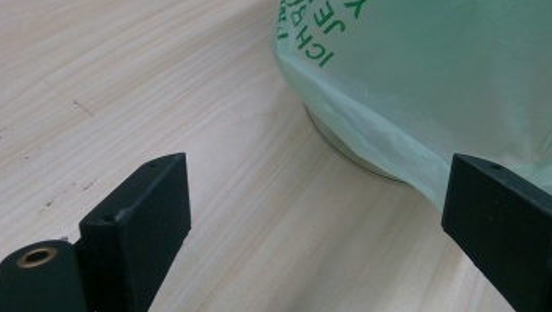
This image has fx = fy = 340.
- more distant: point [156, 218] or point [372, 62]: point [372, 62]
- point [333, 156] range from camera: 22 cm
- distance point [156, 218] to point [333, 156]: 15 cm
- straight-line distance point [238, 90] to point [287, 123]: 4 cm
